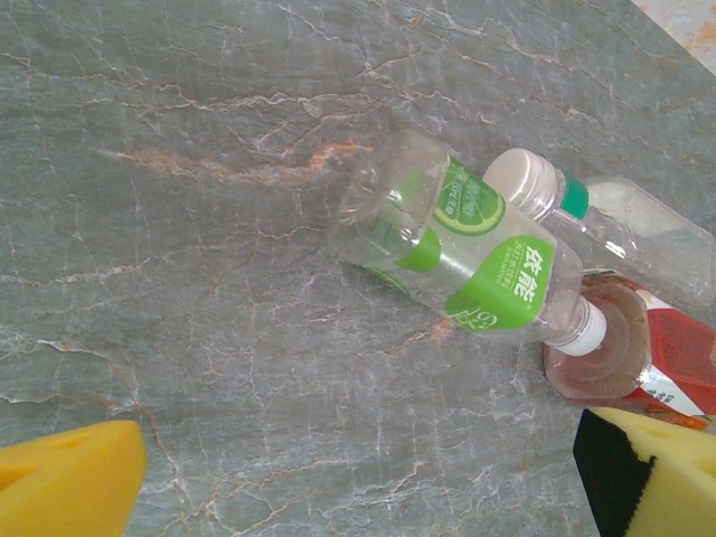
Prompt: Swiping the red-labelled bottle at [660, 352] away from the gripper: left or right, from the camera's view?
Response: right

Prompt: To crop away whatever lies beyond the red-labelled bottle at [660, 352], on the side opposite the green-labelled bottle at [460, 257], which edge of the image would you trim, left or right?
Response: right

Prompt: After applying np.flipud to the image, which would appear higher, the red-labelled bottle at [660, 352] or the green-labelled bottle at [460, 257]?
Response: the red-labelled bottle

